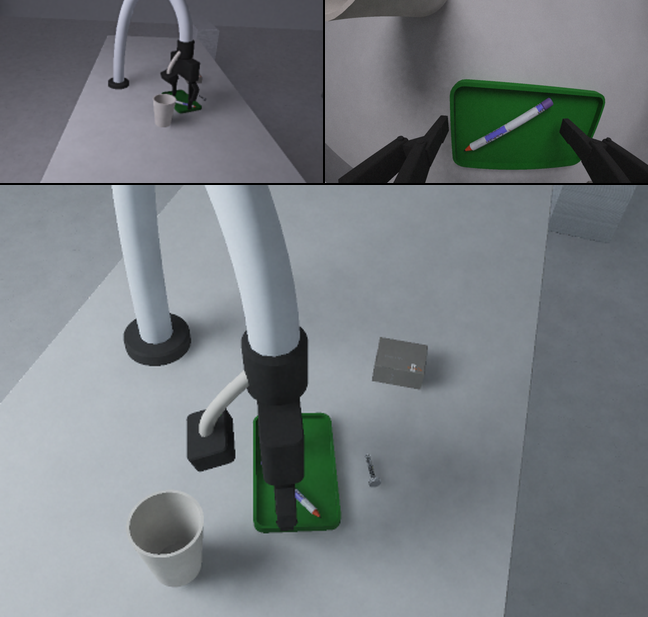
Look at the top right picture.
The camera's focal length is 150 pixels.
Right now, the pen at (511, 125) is 8mm from the gripper tips.
